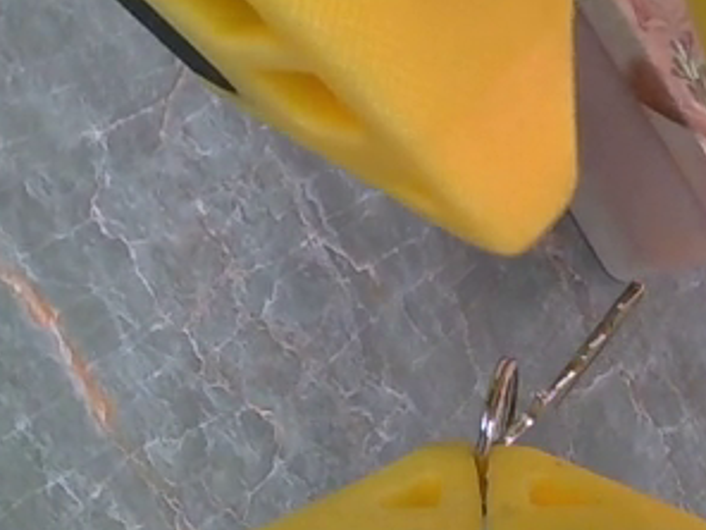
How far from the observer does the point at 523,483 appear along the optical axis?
84mm

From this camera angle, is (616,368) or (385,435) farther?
(616,368)

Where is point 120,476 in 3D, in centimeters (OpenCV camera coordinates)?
(-6.6, 6.0, 29.5)

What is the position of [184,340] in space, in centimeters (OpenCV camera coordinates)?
(-5.1, 2.2, 30.7)

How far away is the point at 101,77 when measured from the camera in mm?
308

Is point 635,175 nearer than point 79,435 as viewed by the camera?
No

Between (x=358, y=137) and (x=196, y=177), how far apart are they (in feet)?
0.756

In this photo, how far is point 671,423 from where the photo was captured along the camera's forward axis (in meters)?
0.374

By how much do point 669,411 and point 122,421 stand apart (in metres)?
0.210

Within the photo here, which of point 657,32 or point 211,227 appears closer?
point 657,32

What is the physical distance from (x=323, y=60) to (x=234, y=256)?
23.9 centimetres

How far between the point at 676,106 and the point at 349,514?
244 mm

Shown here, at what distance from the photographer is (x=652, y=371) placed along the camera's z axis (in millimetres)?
374

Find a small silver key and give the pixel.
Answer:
[585, 361]

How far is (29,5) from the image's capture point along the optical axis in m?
0.303

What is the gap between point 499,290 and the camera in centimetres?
35.3

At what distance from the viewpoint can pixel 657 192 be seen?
32.0cm

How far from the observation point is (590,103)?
1.050 ft
